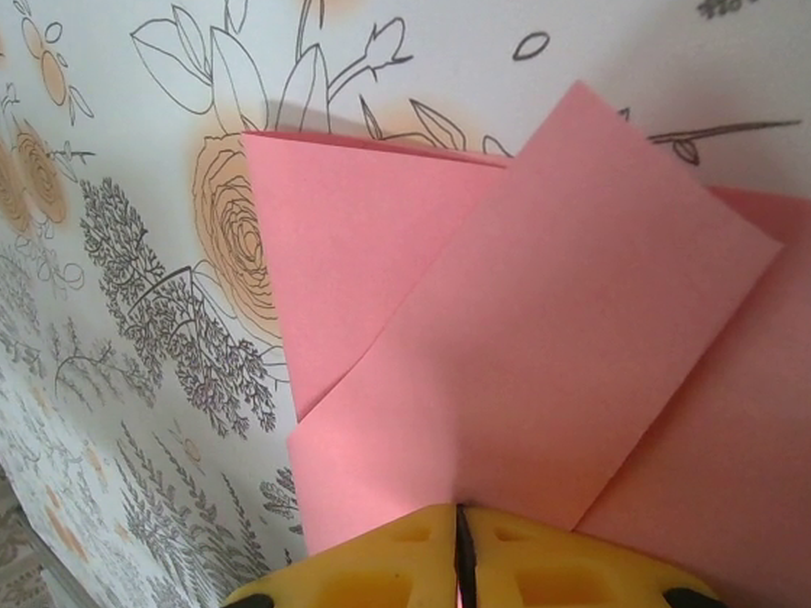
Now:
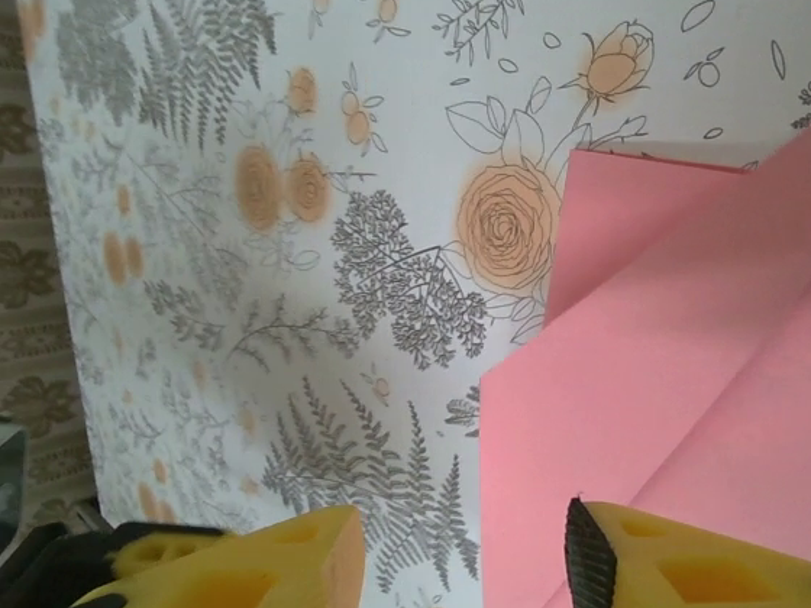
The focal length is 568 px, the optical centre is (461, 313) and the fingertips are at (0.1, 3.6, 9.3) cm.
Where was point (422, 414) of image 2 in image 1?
[239, 492]
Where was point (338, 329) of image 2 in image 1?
[130, 370]
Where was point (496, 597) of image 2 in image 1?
out of view
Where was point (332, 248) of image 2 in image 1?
[90, 261]
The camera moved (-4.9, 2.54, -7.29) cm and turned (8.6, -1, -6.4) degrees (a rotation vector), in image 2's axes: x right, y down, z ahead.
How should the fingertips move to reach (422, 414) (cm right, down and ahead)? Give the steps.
Same point in image 1: (239, 492)
Lens distortion: small
With the camera's turn undone = (239, 492) rotated by (-8.6, 1, 6.4) degrees = (214, 562)
Parallax in x = 214 - 422 = -208 px
Pixels from centre = 214 - 461 = -247 px
Depth = (focal length × move right - pixels from centre × move ahead) / parallax = (568 × (-4.9) - (-247) × (-7.29)) / (-208) = (-2783.2 - 1800.63) / (-208) = -4583.83 / (-208) = 22.0 cm
Right of the camera = (x - centre x) × depth / focal length = (422 - 461) × 22.0 / 568 = -1.5 cm
Down from the camera = (y - centre y) × depth / focal length = (414 - 313) × 22.0 / 568 = 3.9 cm
From the fingertips = (right, down, depth) - fingertips = (-1.5, 3.9, 22.0) - (0.1, 3.6, 9.3) = (-1.6, 0.3, 12.7) cm
Between the fingers? no
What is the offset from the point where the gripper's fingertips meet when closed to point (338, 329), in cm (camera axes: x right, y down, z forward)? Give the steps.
Same point in image 1: (130, 370)
Lens distortion: small
With the camera's turn undone = (130, 370) rotated by (-8.6, 1, 6.4) degrees = (127, 419)
Parallax in x = 127 - 338 = -211 px
Pixels from centre = 127 - 461 = -334 px
Depth = (focal length × move right - pixels from centre × move ahead) / parallax = (568 × (-4.9) - (-334) × (-7.29)) / (-211) = (-2783.2 - 2434.86) / (-211) = -5218.06 / (-211) = 24.7 cm
Right of the camera = (x - centre x) × depth / focal length = (338 - 461) × 24.7 / 568 = -5.3 cm
Down from the camera = (y - centre y) × depth / focal length = (329 - 313) × 24.7 / 568 = 0.7 cm
From the fingertips = (right, down, depth) - fingertips = (-5.3, 0.7, 24.7) - (0.1, 3.6, 9.3) = (-5.4, -2.9, 15.4) cm
Between the fingers? no
